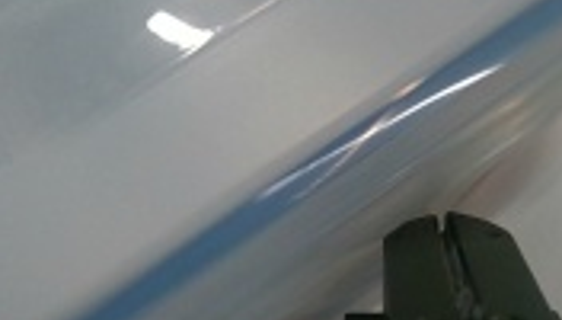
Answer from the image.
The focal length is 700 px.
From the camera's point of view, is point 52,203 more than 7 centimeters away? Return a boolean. true
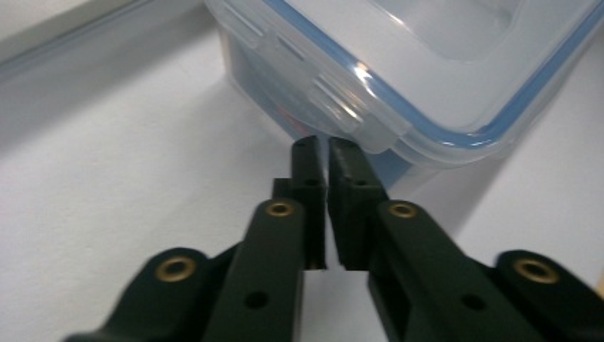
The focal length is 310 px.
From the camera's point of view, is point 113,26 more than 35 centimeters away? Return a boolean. false
